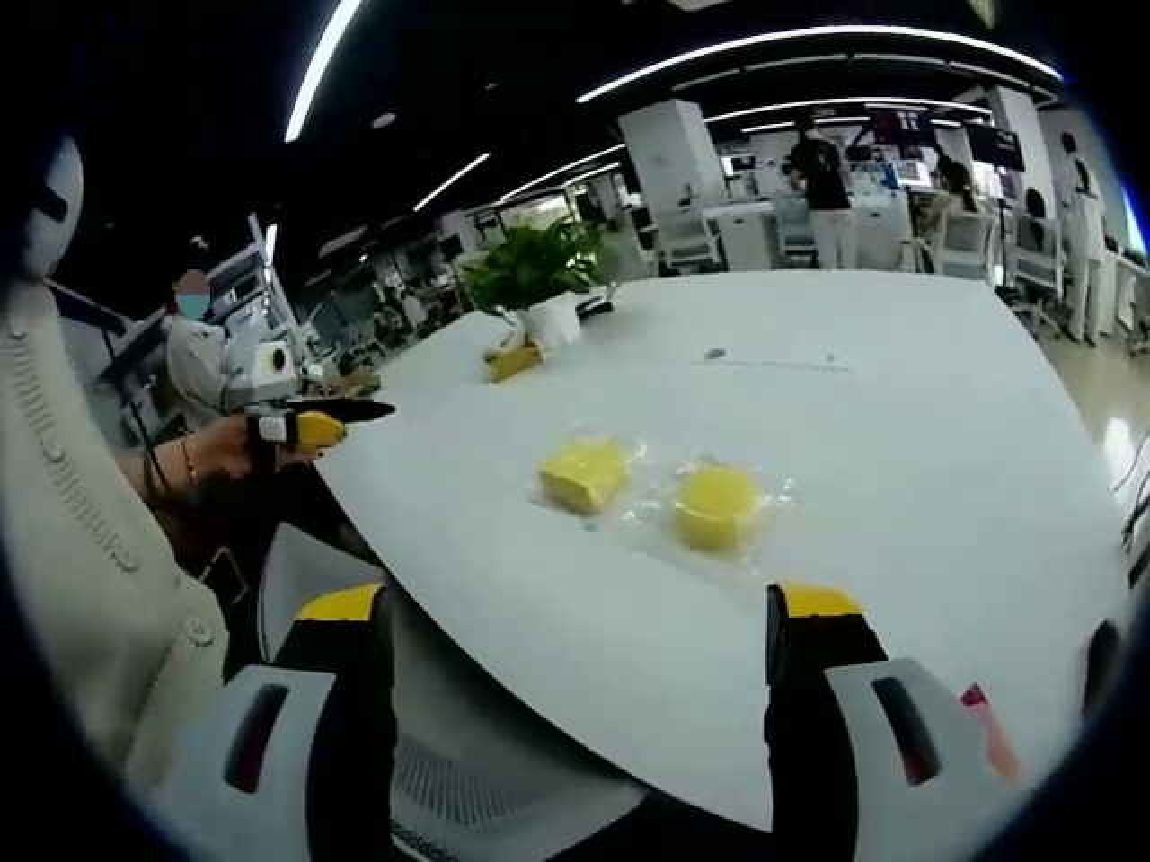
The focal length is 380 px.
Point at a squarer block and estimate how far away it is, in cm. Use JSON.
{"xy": [584, 474], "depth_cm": 42.2}
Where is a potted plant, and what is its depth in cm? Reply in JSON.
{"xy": [534, 270], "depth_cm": 80.9}
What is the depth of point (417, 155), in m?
3.623
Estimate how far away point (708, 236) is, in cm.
289.6
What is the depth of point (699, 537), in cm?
33.4
